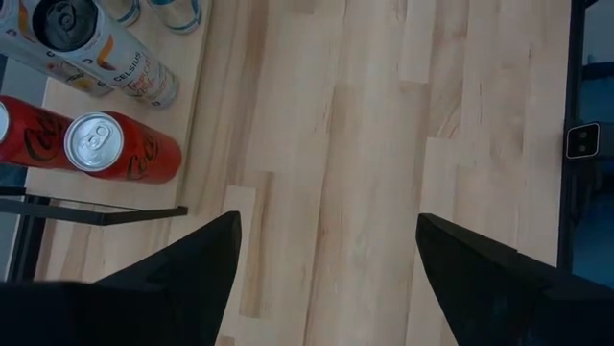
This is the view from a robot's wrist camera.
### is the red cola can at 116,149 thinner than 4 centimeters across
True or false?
False

